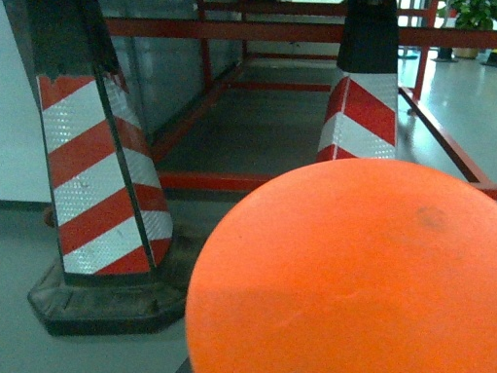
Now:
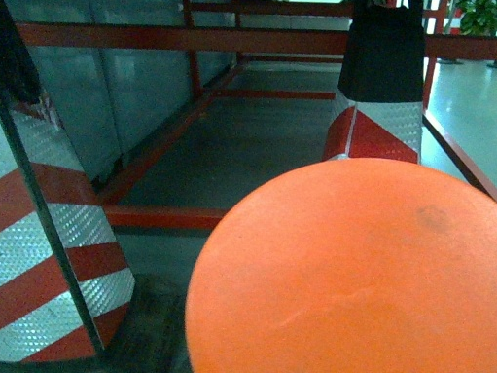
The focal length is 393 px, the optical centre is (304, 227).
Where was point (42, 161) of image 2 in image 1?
[119, 116]
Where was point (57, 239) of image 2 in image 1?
[128, 175]
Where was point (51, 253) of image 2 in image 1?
[123, 186]
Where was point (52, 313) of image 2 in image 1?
[120, 234]
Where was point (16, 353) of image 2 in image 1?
[91, 266]
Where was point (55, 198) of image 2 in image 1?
[127, 144]
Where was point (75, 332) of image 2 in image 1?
[136, 250]
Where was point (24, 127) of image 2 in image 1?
[110, 90]
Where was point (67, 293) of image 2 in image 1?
[133, 218]
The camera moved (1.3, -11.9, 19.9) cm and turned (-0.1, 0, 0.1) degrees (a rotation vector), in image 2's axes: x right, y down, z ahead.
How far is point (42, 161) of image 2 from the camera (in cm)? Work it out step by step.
Match in image 1: (119, 116)
Lens distortion: small
Corrected for the turn = (119, 116) rotated by (0.1, 0, -0.1) degrees = (119, 116)
Disparity in x = 119 - 42 = 77 px
Pixels from centre = 119 - 304 = -185 px
Depth = (focal length · move right - pixels from centre · move ahead) / disparity = (393 · 1.3 - (-185) · 19.9) / 77 = (510.9 - (-3681.5)) / 77 = 4192.4 / 77 = 54.4 cm
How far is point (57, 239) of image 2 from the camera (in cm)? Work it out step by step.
Match in image 1: (128, 175)
Lens distortion: small
Corrected for the turn = (128, 175) rotated by (0.1, 0, -0.1) degrees = (128, 175)
Disparity in x = 128 - 57 = 71 px
Pixels from centre = 128 - 304 = -176 px
Depth = (focal length · move right - pixels from centre · move ahead) / disparity = (393 · 1.3 - (-176) · 19.9) / 71 = (510.9 - (-3502.4)) / 71 = 4013.3 / 71 = 56.5 cm
